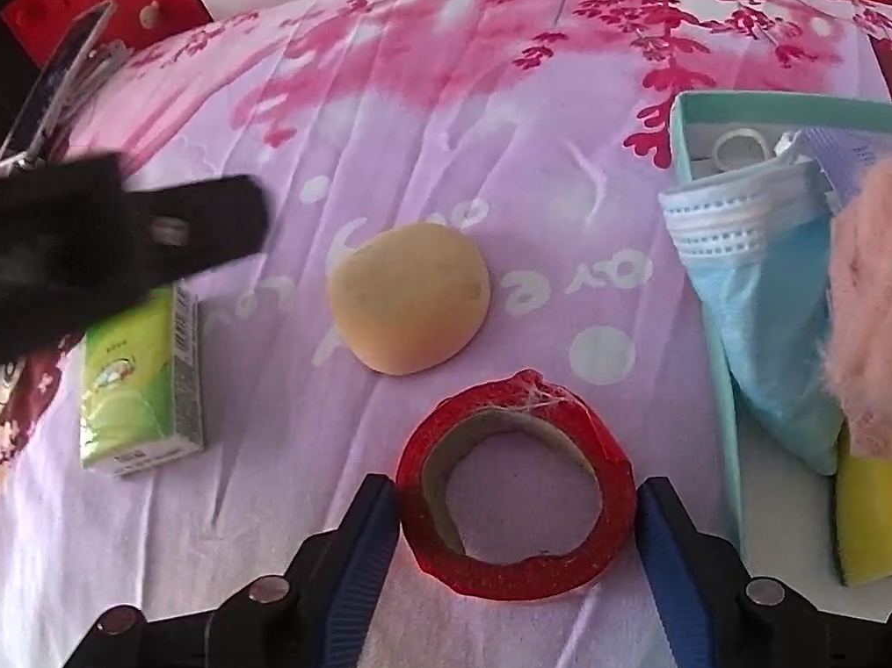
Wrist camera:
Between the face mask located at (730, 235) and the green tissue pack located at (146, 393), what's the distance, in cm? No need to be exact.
About 17 centimeters.
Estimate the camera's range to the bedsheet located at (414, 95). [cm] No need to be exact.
About 22 centimeters.
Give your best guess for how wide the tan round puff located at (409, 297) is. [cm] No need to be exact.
About 5 centimeters.
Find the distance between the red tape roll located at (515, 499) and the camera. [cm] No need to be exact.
About 14 centimeters.
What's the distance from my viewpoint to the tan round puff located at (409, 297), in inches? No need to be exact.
About 6 inches.
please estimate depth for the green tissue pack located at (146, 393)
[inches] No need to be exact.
About 6 inches.
